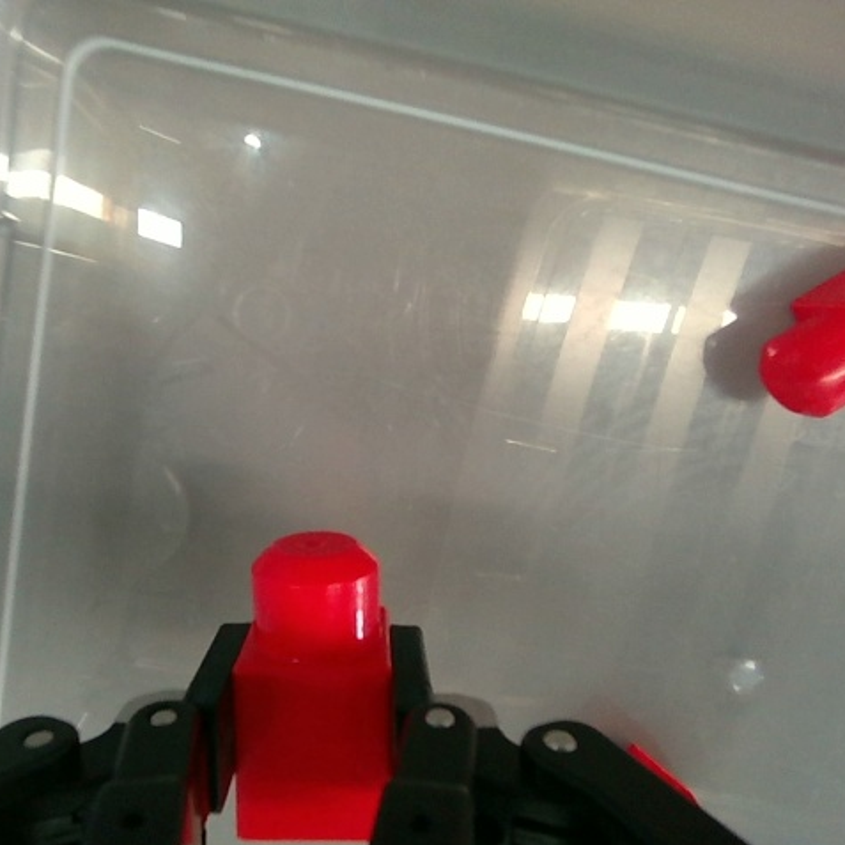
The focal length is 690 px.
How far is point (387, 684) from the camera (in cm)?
13.2
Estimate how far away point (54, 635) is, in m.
0.222
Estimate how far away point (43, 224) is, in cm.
19.7
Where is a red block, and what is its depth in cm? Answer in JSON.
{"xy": [314, 663], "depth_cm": 13.6}
